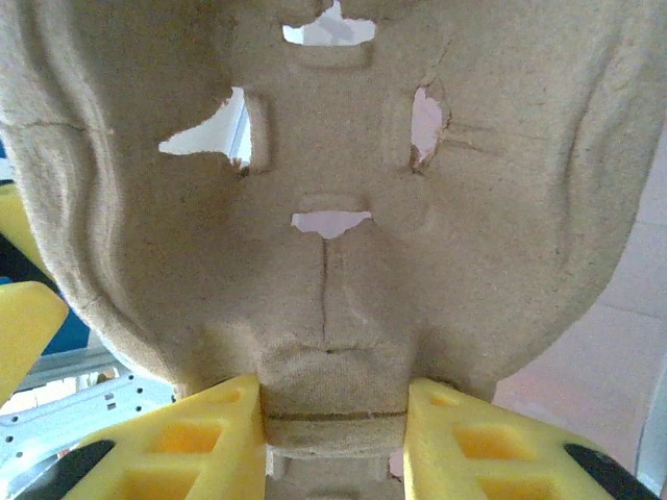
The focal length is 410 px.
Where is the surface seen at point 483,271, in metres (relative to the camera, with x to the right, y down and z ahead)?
(0.033, 0.005, 0.088)

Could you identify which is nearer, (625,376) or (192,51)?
(192,51)

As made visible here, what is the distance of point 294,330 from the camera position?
0.082 metres

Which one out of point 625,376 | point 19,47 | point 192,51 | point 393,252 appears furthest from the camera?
point 625,376

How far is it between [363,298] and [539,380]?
313 mm

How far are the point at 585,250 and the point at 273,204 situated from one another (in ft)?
0.223

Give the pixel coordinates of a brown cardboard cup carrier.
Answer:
(334, 157)

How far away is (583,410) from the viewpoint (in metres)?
0.316

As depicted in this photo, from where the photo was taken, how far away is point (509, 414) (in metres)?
0.073

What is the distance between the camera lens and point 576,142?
6.9 centimetres

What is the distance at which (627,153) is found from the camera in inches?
2.72

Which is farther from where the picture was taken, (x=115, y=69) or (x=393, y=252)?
(x=393, y=252)

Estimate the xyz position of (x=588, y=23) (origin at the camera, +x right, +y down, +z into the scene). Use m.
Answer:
(0.040, -0.036, 0.064)

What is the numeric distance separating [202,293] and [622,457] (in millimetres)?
352

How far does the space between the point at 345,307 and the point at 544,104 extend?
0.176ft

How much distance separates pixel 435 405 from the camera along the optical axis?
0.076 metres

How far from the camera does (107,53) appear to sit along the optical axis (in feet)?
0.218

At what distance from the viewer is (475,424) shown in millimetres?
70
